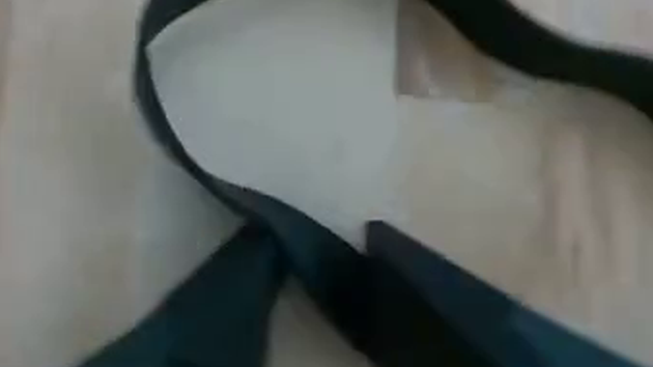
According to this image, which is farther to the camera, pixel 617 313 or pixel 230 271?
pixel 617 313

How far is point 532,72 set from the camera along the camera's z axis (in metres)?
0.11

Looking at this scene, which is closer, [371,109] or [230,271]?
[230,271]

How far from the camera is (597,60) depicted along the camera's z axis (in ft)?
0.37

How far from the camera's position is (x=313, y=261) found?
0.319 feet

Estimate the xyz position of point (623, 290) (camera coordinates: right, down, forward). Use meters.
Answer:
(0.049, 0.018, 0.111)

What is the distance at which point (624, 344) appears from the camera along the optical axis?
110 millimetres

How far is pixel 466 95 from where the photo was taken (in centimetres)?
11.1

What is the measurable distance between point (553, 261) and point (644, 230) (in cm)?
1.9

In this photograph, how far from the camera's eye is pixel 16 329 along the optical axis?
0.09 m

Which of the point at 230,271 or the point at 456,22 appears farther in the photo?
the point at 456,22

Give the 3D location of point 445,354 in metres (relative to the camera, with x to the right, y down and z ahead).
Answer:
(0.013, 0.019, 0.073)

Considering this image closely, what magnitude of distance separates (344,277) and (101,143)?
4.3 centimetres

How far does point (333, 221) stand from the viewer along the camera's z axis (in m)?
0.10

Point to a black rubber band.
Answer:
(491,47)

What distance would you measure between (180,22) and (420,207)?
5.0 centimetres

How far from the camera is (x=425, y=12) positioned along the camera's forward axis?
0.366 feet

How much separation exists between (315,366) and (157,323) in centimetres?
3.7
